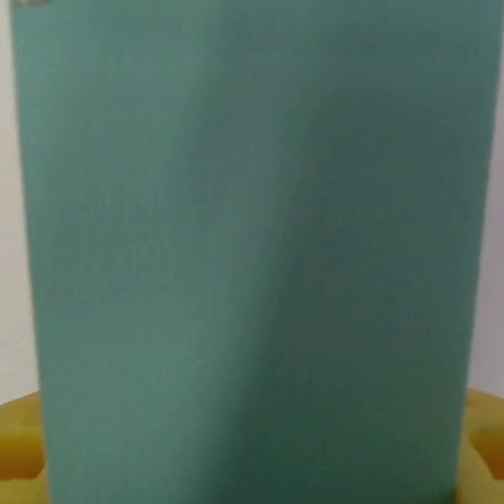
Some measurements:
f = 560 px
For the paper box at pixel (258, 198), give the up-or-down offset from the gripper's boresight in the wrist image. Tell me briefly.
Nudge it 4.9 cm up.
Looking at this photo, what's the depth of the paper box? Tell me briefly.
Estimated at 5.2 cm.
